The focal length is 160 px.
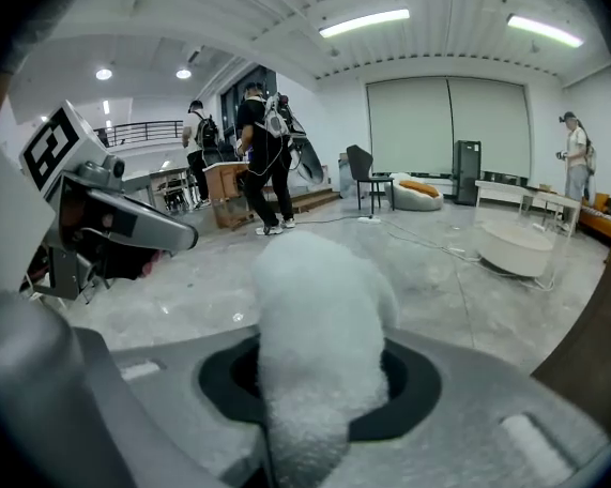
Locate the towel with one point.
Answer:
(321, 302)

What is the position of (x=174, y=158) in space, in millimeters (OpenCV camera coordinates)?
(-6585, -4159, 6389)

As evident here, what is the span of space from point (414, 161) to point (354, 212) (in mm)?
2295

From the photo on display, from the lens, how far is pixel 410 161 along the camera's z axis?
285.3 centimetres

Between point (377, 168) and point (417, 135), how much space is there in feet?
3.82

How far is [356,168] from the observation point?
181.9 centimetres

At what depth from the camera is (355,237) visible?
4.063 feet

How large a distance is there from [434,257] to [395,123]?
11.396 feet

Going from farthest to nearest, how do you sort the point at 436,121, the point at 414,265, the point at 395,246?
the point at 436,121 > the point at 395,246 > the point at 414,265

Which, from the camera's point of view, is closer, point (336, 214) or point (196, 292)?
point (196, 292)

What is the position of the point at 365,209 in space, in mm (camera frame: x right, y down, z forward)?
(837, -489, 2149)

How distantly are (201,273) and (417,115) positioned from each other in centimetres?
436.4

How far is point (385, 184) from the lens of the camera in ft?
6.98

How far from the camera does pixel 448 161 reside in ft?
7.85

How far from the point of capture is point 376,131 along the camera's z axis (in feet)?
9.77

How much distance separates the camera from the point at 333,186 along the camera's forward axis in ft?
12.87

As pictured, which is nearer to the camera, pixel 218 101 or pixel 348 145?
pixel 348 145

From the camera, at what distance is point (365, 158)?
1590 millimetres
